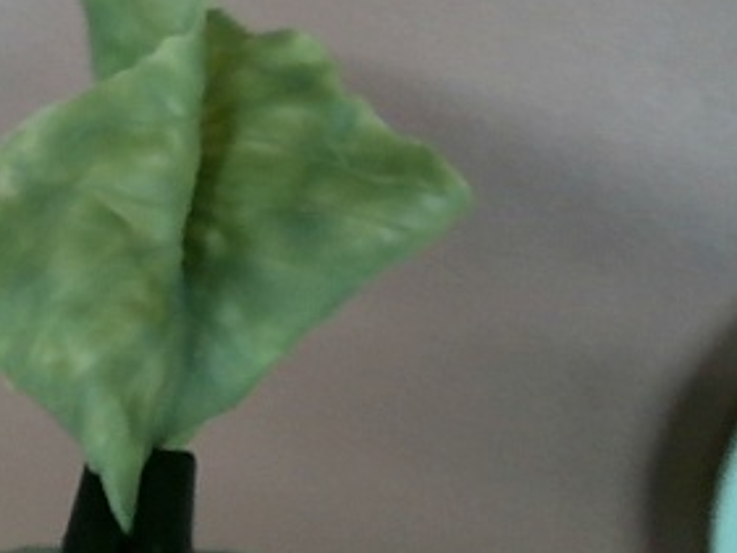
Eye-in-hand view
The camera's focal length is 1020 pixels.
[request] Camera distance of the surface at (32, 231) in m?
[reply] 0.169 metres.
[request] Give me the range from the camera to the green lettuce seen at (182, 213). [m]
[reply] 0.175 metres.
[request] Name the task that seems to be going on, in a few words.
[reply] Picking up and moving a leafy green item.
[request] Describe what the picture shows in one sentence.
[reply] A black gripper holds a folded green, lettuce-like leaf above a plain greyish surface, with the edge of a mint-green object visible at the lower right.
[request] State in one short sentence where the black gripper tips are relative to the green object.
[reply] The black gripper tips are at the bottom end of the green object.
